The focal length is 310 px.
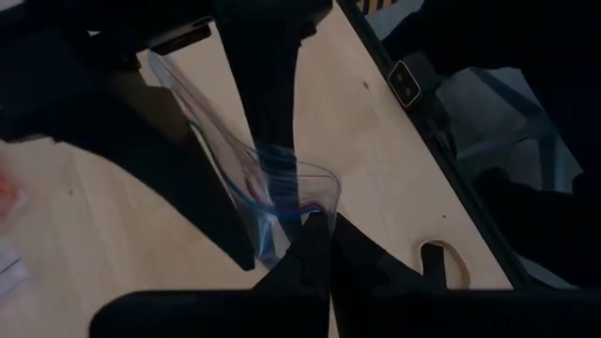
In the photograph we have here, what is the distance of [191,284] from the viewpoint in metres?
0.324

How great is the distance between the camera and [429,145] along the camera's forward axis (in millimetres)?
348

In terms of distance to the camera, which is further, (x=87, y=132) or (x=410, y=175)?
(x=410, y=175)

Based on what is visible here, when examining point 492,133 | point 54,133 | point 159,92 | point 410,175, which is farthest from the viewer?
point 492,133

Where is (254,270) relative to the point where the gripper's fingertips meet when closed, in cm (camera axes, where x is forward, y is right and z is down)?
(21.6, -6.1, 8.7)

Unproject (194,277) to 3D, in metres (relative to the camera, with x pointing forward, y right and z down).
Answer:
(0.325, -0.116, 0.113)

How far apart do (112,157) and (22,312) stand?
0.379 metres

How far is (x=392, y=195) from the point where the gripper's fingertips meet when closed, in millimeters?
245

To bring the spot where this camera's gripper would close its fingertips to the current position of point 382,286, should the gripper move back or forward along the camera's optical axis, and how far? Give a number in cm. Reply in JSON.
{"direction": "back", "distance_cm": 5.1}

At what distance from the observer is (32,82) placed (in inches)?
2.65

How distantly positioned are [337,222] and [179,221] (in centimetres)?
28.7

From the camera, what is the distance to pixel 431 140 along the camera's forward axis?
1.147ft

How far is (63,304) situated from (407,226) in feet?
1.246

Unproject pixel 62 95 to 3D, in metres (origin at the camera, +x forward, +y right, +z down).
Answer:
(0.066, -0.053, -0.017)

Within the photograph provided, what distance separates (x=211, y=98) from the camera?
0.365 metres

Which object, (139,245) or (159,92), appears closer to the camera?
(159,92)

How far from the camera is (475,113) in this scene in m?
0.983

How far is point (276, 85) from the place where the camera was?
8.3 centimetres

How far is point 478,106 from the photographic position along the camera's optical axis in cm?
98.6

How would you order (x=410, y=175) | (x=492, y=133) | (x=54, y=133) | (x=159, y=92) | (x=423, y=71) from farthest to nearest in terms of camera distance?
(x=492, y=133), (x=410, y=175), (x=423, y=71), (x=159, y=92), (x=54, y=133)

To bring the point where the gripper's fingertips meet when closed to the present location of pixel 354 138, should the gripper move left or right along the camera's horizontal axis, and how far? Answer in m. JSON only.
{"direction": "right", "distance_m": 0.050}

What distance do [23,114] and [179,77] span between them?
0.332 meters

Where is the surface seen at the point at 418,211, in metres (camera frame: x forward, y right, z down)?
(0.334, 0.127, 0.044)

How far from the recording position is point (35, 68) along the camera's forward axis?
0.068m

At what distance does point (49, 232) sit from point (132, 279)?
0.370ft

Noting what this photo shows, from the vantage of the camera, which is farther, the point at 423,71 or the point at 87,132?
the point at 423,71

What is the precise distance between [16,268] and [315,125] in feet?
1.203
